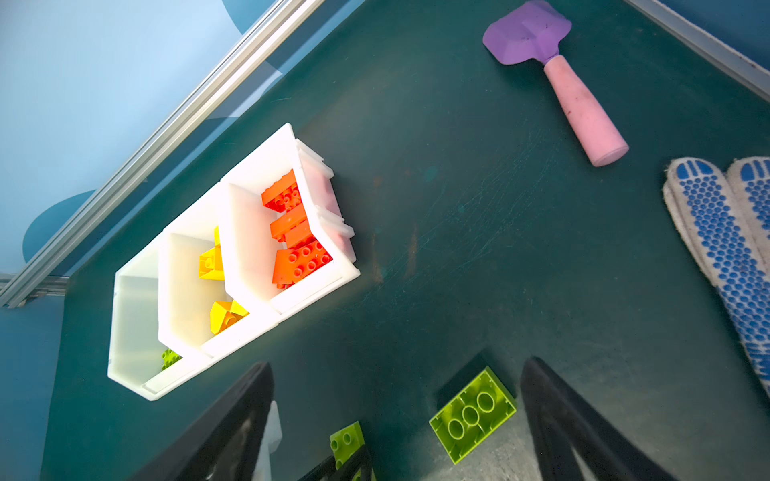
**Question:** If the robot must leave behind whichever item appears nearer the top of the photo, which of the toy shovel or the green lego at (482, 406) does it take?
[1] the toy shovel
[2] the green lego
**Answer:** [2] the green lego

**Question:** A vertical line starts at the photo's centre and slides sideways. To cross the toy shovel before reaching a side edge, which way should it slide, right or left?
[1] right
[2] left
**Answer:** [1] right

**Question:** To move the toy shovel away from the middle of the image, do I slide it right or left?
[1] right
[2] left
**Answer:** [1] right

